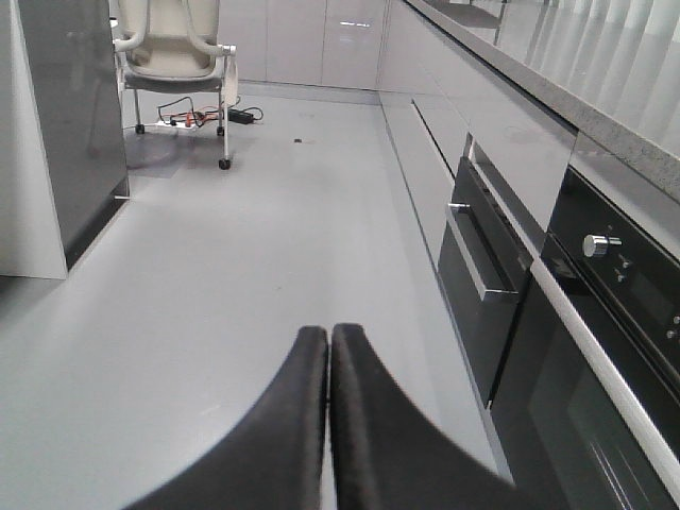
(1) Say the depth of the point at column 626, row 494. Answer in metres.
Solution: about 0.659 metres
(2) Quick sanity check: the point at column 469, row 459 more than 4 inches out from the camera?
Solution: no
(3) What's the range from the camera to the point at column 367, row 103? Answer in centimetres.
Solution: about 395.5 centimetres
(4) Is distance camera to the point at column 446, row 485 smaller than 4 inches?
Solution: yes
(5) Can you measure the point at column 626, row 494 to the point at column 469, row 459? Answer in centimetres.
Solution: about 74.9 centimetres
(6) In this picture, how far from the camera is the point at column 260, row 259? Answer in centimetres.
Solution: about 187.8 centimetres
